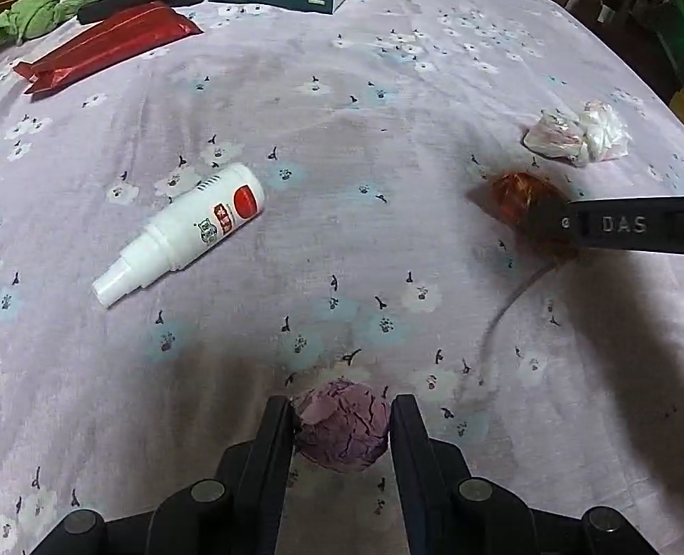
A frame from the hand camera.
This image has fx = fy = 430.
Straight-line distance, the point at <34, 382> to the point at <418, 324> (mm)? Estimated: 193 millimetres.
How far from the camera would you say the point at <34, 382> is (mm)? It's 166 millimetres away.
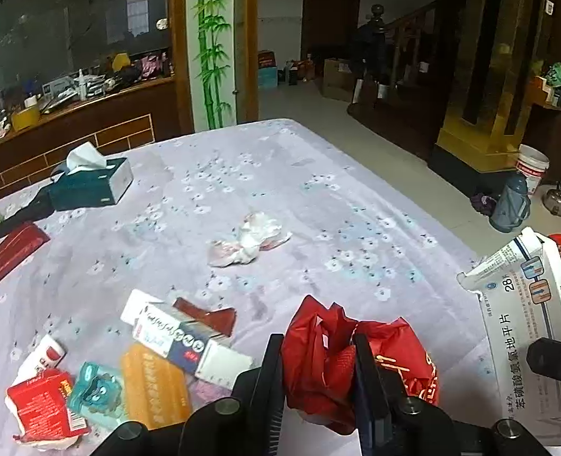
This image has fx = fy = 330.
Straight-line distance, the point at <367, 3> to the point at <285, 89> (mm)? Estimated: 2198 millimetres.
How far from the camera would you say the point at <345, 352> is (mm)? It's 103 millimetres away.
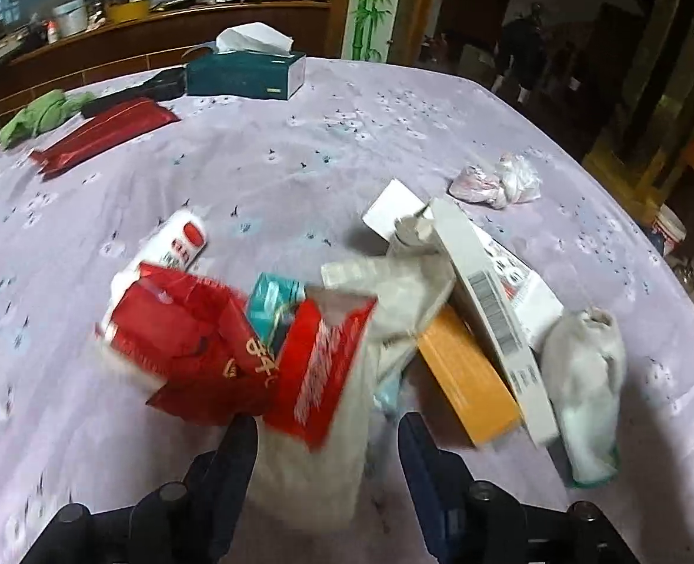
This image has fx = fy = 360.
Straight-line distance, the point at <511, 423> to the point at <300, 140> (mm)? Estimated: 319 millimetres.
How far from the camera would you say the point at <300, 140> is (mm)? It's 350 millimetres away.
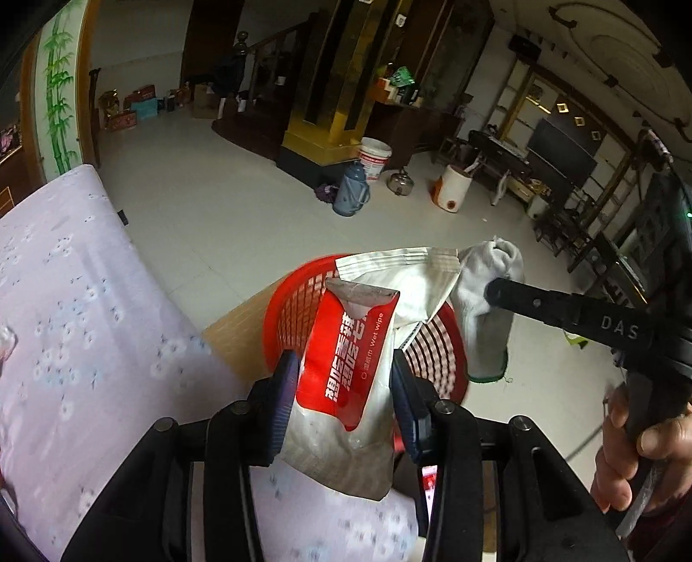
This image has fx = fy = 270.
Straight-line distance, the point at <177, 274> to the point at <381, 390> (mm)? Estimated: 1334 millimetres.
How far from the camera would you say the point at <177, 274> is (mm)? It's 1127 millimetres away.
